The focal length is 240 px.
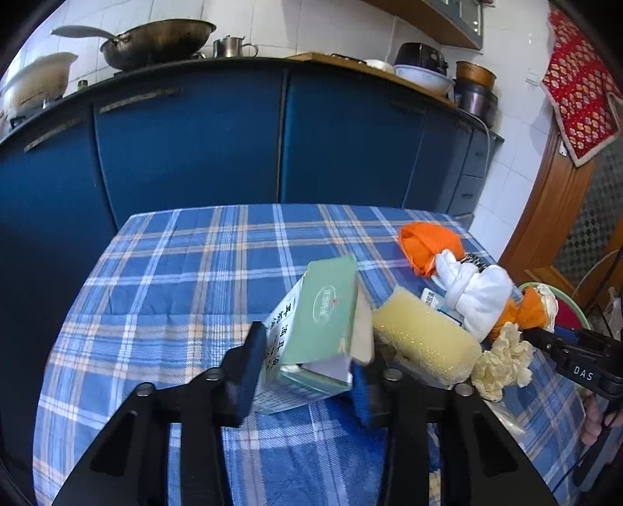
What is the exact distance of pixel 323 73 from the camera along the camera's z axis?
0.383 metres

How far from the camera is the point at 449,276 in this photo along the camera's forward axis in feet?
0.596

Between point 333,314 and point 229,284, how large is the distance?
5.83 inches

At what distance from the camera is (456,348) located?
13.4cm

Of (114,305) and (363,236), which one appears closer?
(114,305)

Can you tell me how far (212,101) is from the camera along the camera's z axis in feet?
1.114

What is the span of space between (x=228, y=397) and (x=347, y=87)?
58.5 cm

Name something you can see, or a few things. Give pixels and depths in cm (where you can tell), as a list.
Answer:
- plaid tablecloth [175,280]: 21.5 cm
- wok [156,39]

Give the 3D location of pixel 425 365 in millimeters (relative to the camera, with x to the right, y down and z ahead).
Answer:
(77, 64, 132)

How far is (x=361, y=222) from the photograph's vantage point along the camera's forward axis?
0.327m

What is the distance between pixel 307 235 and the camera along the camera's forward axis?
290mm

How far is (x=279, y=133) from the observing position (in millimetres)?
448

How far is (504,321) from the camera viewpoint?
157mm

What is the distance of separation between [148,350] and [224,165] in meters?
0.392

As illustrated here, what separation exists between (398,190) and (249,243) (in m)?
0.627

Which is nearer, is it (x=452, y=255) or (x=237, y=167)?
(x=452, y=255)

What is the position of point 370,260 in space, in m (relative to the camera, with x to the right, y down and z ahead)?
(0.073, -0.006, 0.263)

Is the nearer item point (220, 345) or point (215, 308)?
point (220, 345)
